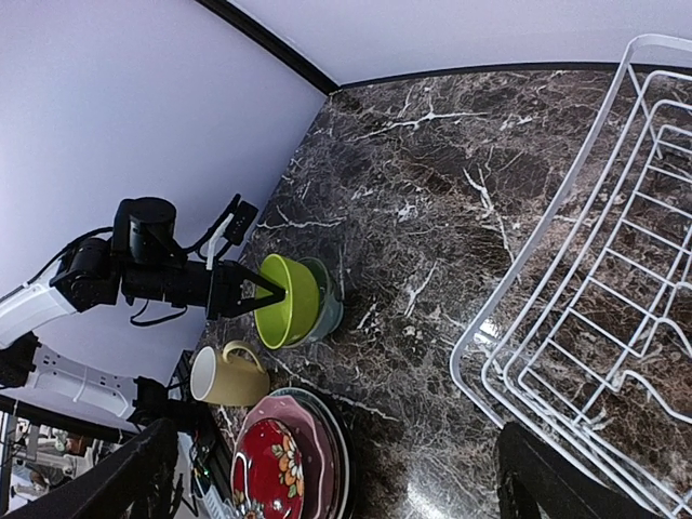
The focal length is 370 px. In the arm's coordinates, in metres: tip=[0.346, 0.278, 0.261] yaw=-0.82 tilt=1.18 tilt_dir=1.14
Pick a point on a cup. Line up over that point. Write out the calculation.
Cup: pixel (224, 378)
Where the gripper would land: (546, 443)
Error right in the image ≈ -0.371 m
Error up in the image ≈ 0.116 m
Image right, in the arm's axes = (cos(yaw), sin(yaw)) = (cos(-0.82), sin(-0.82)) = (0.682, -0.731)
Image up, in the arm's axes = (-sin(yaw), cos(yaw)) = (0.731, 0.682)
Move = error right * image right + error up * image up = -0.371 * (0.682, -0.731) + 0.116 * (0.731, 0.682) = (-0.168, 0.350) m
Goal = tip + move = (0.346, 0.278) + (-0.168, 0.350) = (0.178, 0.628) m
Distance to move = sqrt((-0.168)^2 + 0.350^2) = 0.388 m
Lined up to begin with (within 0.02 m)? 0.388 >= 0.02, so no
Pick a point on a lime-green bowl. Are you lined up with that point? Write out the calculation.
Lime-green bowl: pixel (294, 321)
Where the gripper would land: (546, 443)
Error right in the image ≈ -0.225 m
Error up in the image ≈ 0.161 m
Image right, in the arm's axes = (cos(yaw), sin(yaw)) = (cos(-0.82), sin(-0.82)) = (0.682, -0.731)
Image up, in the arm's axes = (-sin(yaw), cos(yaw)) = (0.731, 0.682)
Move = error right * image right + error up * image up = -0.225 * (0.682, -0.731) + 0.161 * (0.731, 0.682) = (-0.036, 0.274) m
Goal = tip + move = (0.346, 0.278) + (-0.036, 0.274) = (0.310, 0.552) m
Distance to move = sqrt((-0.036)^2 + 0.274^2) = 0.276 m
Lined up (within 0.02 m)? 0.276 >= 0.02, so no
